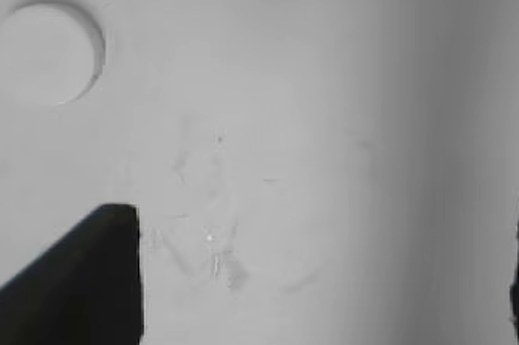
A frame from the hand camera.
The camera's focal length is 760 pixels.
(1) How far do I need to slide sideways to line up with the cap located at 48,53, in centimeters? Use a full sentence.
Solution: Lining my fingers up with the cap located at 48,53 takes a sideways move of 10.8 cm left.
